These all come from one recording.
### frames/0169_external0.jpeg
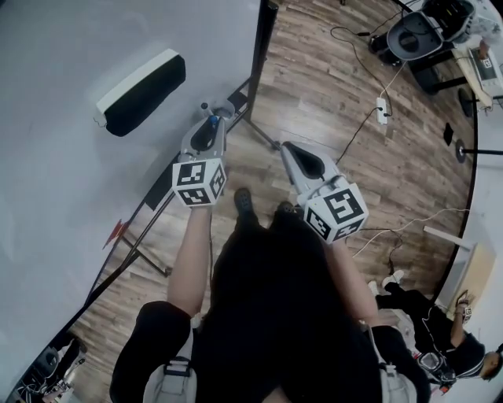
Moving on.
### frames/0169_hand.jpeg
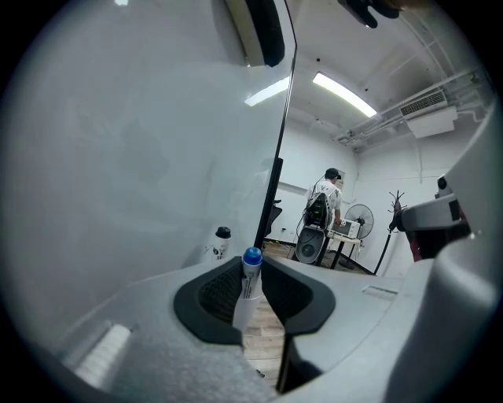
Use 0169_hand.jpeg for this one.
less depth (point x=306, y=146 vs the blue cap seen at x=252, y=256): blue cap seen at x=252, y=256
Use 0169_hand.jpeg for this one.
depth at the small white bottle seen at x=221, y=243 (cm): 11
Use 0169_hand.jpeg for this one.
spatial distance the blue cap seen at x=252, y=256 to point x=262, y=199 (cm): 19
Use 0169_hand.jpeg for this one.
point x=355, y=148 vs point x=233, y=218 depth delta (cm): 254
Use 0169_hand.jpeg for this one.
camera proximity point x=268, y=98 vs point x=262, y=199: point x=268, y=98
